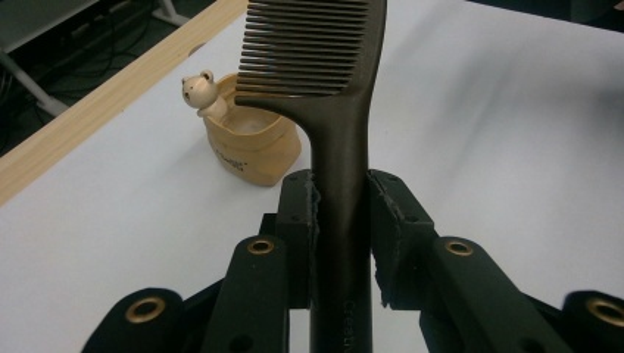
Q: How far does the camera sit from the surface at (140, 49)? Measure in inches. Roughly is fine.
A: about 63 inches
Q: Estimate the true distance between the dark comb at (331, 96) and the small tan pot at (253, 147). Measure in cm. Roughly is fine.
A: about 17 centimetres
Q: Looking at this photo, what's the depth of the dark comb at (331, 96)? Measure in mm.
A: about 90 millimetres
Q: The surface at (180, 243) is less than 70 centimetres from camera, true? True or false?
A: true
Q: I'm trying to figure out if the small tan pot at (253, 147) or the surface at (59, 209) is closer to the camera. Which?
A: the small tan pot at (253, 147)
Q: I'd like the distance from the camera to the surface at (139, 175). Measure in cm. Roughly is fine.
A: about 32 centimetres
